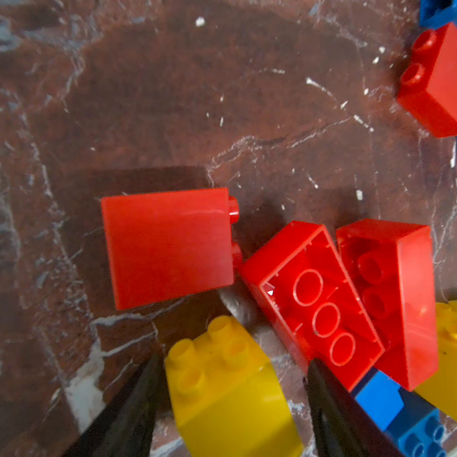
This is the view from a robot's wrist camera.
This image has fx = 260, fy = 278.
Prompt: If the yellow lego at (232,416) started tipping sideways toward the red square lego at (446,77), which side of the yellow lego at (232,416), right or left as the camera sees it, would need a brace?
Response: right

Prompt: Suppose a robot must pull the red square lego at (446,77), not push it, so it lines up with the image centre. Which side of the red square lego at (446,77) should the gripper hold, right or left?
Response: left

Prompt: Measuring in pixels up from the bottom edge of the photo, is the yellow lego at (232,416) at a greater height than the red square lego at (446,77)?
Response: no

